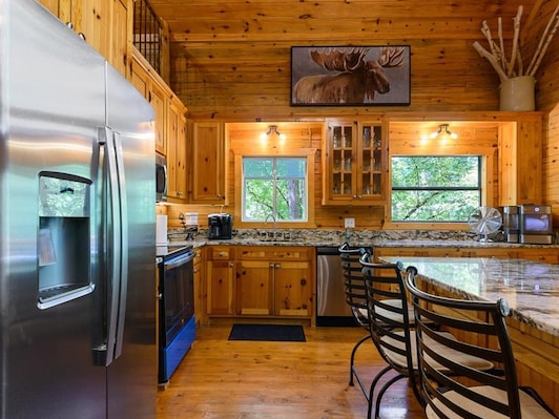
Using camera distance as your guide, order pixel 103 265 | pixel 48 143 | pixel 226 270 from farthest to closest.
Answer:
pixel 226 270 > pixel 103 265 > pixel 48 143

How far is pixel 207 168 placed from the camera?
12.6ft

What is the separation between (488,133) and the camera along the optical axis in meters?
4.25

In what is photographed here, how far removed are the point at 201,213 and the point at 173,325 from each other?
192 cm

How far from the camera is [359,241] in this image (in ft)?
13.1

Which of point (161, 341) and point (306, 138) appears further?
point (306, 138)

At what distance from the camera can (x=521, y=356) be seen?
1.36m

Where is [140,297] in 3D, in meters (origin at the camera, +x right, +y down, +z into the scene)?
(-0.56, 0.36, 1.34)

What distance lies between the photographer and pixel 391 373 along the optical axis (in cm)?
252

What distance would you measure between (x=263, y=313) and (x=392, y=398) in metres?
1.70

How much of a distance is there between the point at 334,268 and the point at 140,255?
248 cm

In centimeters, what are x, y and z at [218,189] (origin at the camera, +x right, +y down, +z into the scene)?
(-71, -23, 384)

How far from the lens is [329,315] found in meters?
3.52

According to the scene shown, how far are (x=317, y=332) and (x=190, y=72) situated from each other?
3.44 meters

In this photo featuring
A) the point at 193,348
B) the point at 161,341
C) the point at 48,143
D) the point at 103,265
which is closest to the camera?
the point at 48,143

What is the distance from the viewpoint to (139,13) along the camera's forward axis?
3.44 meters

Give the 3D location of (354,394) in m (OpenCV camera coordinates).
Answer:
(0.49, 1.21, 2.19)

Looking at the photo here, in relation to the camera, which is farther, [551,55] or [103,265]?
[551,55]

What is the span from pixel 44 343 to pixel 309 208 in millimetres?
3513

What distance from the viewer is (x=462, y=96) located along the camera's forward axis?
4.20 metres

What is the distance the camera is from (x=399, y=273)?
142cm

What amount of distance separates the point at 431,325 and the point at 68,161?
204 centimetres

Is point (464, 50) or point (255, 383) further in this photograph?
point (464, 50)
